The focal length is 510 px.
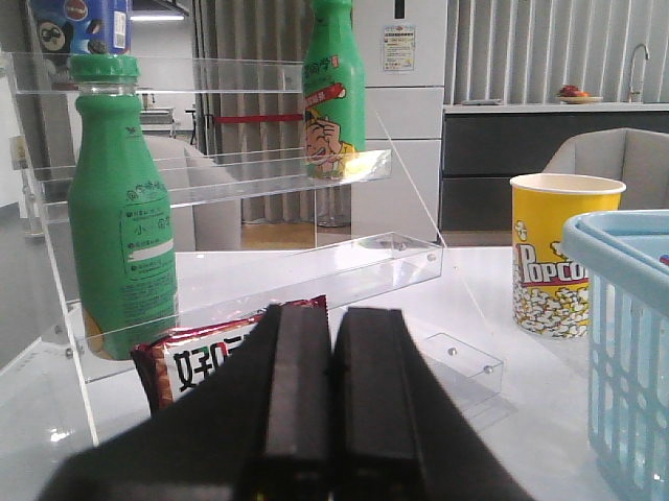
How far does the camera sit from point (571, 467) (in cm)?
39.8

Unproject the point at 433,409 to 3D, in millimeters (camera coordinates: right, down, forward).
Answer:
(15, 28, 79)

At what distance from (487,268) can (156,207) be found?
0.629m

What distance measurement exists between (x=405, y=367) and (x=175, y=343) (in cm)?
26.4

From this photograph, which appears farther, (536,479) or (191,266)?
(191,266)

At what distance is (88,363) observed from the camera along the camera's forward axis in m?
0.331

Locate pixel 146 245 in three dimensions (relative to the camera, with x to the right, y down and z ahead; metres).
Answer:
(-0.126, 0.012, 0.343)

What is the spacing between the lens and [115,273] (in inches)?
13.35

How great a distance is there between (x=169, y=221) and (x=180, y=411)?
1.003 feet

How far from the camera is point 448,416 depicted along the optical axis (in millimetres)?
78

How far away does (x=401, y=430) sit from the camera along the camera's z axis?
7.3 centimetres

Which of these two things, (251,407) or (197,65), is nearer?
(251,407)

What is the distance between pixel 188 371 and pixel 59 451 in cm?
18.6

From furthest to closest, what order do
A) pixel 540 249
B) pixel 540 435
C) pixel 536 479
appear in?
pixel 540 249 > pixel 540 435 > pixel 536 479

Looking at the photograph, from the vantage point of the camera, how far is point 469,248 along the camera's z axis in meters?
0.949

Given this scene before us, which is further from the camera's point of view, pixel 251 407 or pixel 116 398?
pixel 116 398

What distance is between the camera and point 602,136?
5.368 feet

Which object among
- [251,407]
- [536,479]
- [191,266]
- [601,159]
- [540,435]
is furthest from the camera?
[601,159]

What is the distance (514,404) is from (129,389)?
371mm

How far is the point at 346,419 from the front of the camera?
75 millimetres

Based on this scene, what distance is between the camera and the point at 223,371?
0.084 m

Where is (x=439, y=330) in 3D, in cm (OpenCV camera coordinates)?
(12.8, 12.7, 63.0)
